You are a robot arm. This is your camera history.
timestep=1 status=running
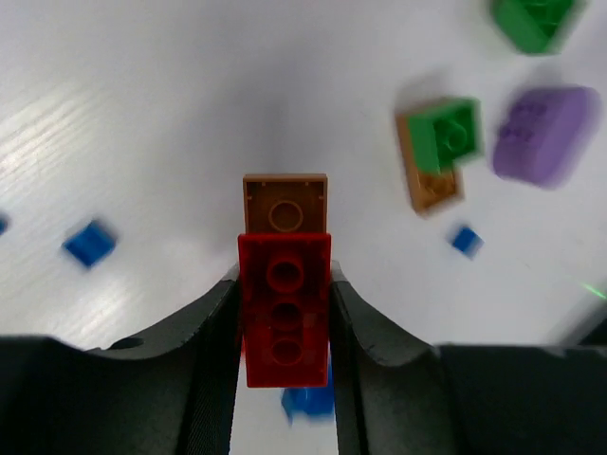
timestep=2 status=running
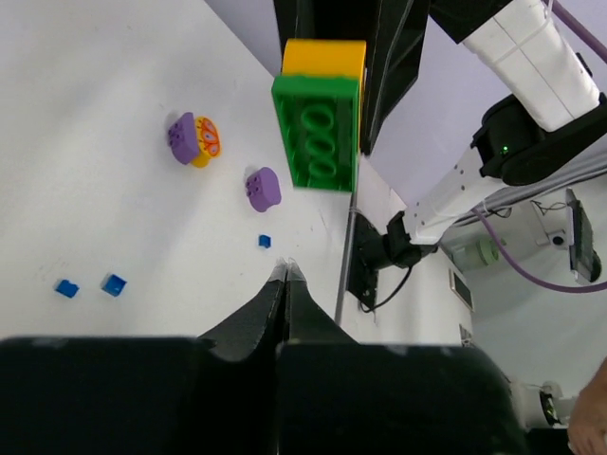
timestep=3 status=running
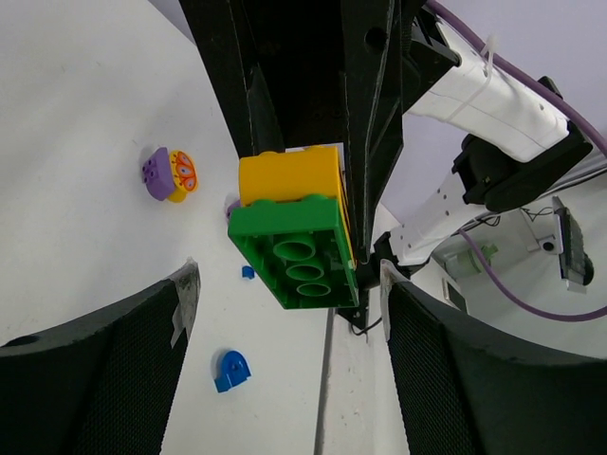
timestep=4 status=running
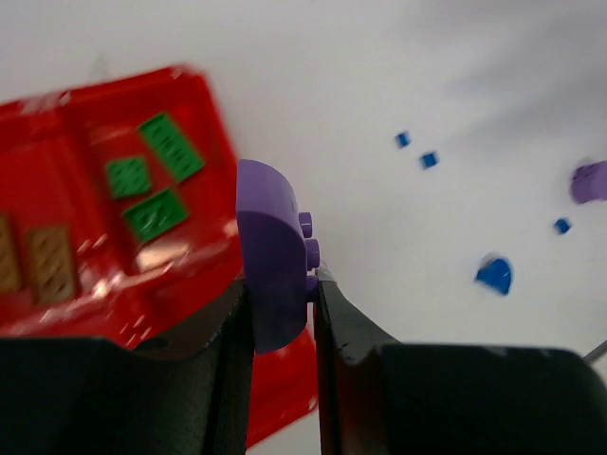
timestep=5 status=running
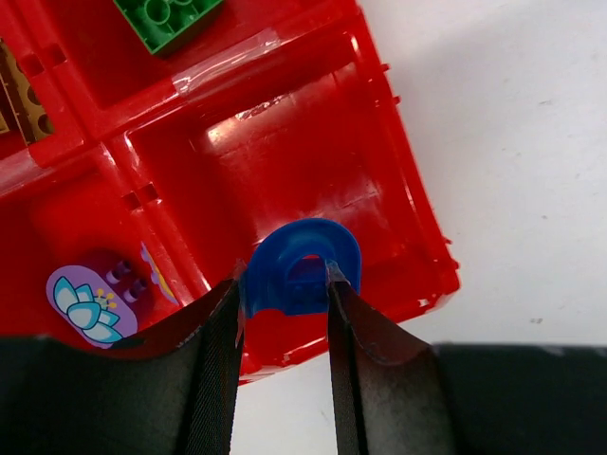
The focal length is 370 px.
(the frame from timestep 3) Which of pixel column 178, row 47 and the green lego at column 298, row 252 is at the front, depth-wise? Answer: That's the green lego at column 298, row 252.
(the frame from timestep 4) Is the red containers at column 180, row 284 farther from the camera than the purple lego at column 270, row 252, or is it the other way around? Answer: The red containers is further.
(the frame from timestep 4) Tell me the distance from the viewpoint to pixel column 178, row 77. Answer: Close to 0.328 m.
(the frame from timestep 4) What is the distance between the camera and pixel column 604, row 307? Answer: It's about 0.526 m away.
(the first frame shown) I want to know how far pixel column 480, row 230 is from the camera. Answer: About 0.260 m from the camera.
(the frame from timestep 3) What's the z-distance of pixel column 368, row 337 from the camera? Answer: 0.711 m or so.
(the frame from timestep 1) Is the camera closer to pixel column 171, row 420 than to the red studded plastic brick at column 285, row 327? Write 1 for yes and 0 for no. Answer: 1
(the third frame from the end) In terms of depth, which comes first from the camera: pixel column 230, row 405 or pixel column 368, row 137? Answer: Pixel column 368, row 137 is closer to the camera.
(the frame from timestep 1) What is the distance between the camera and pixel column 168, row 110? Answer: It's 0.165 m away.
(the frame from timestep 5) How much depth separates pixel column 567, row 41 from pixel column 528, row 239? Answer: The gap is 0.039 m.
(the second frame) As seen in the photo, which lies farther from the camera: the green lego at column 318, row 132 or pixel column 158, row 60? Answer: Pixel column 158, row 60, it's more distant.
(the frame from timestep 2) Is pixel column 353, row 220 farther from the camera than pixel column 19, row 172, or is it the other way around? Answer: Pixel column 353, row 220 is the more distant one.
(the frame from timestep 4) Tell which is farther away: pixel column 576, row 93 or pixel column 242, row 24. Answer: Pixel column 576, row 93 is more distant.
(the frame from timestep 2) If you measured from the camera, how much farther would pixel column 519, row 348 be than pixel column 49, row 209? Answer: Around 0.812 m deeper.
